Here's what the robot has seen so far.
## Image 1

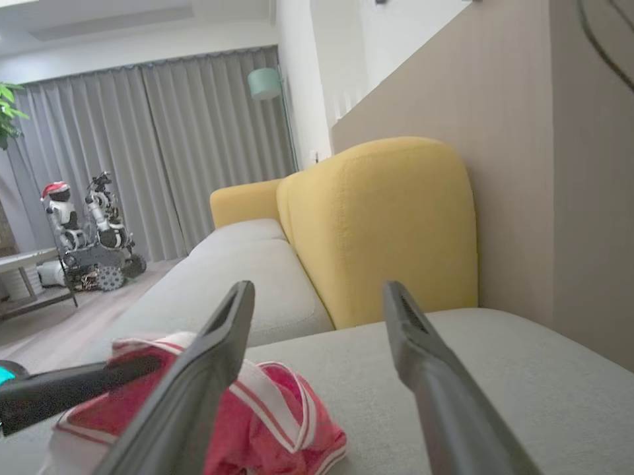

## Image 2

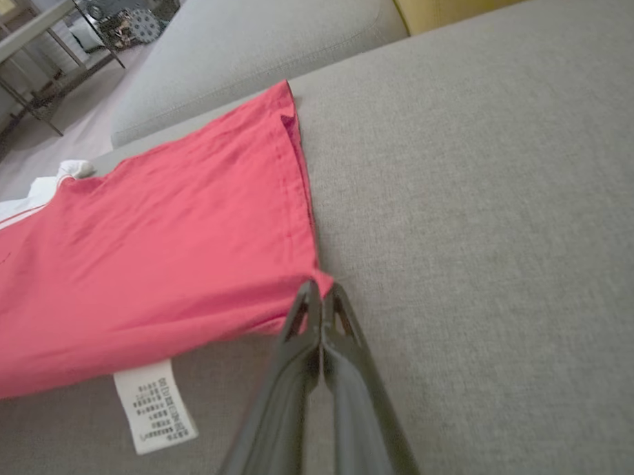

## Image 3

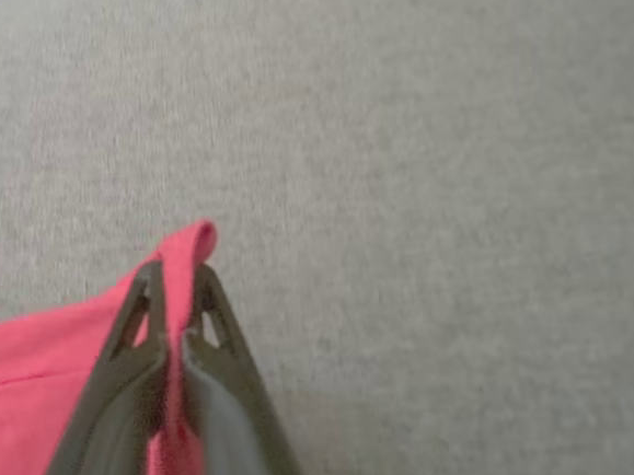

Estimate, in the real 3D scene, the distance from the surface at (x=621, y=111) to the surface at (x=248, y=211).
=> The vector from the surface at (x=621, y=111) to the surface at (x=248, y=211) has a length of 10.8 cm.
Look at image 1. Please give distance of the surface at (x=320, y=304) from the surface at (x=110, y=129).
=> Measured in 3D, the distance from the surface at (x=320, y=304) to the surface at (x=110, y=129) is 367.5 cm.
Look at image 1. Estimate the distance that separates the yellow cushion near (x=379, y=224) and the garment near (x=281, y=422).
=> The actual distance between the yellow cushion near (x=379, y=224) and the garment near (x=281, y=422) is close to 45.0 cm.
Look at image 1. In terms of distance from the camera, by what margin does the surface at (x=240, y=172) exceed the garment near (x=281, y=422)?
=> The depth offset of the surface at (x=240, y=172) relative to the garment near (x=281, y=422) is 348.0 cm.
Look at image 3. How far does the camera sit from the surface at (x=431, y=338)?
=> The range from the camera to the surface at (x=431, y=338) is 14.4 cm.
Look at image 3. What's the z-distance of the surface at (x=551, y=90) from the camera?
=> The camera depth at the surface at (x=551, y=90) is 18.0 cm.
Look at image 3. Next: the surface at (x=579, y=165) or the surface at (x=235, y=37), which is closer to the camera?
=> When the surface at (x=579, y=165) and the surface at (x=235, y=37) are compared by distance to the camera, the closer is the surface at (x=579, y=165).
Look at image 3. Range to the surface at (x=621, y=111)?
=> The camera is separated from the surface at (x=621, y=111) by 17.6 cm.
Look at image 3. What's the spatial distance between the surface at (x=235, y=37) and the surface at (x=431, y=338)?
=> The surface at (x=235, y=37) and the surface at (x=431, y=338) sit about 12.1 cm from each other.
